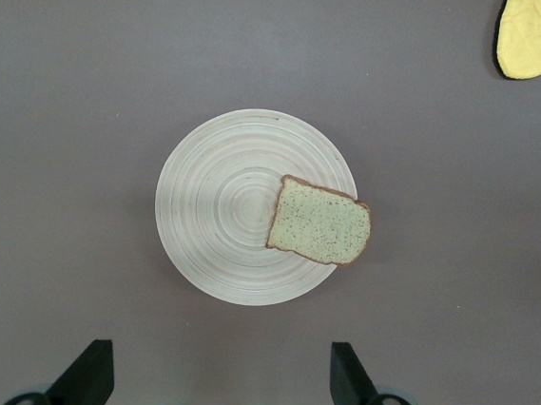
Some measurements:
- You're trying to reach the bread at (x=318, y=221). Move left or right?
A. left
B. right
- B
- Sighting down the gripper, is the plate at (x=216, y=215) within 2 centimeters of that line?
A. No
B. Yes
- A
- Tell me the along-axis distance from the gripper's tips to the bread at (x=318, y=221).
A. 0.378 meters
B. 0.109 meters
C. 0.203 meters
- A
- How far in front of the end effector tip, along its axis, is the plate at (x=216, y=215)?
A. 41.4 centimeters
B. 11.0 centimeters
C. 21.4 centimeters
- A
